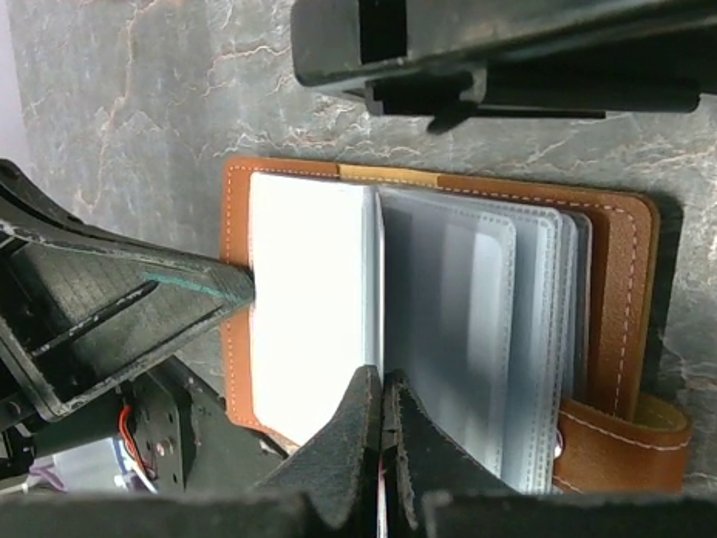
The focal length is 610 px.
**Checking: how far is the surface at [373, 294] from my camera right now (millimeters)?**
About 165 mm.

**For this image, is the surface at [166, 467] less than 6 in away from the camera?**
Nope.

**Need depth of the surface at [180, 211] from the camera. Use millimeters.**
Around 306 mm.

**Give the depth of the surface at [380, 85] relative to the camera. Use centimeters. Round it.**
Looks like 7 cm.

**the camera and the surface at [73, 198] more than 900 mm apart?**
Nope.

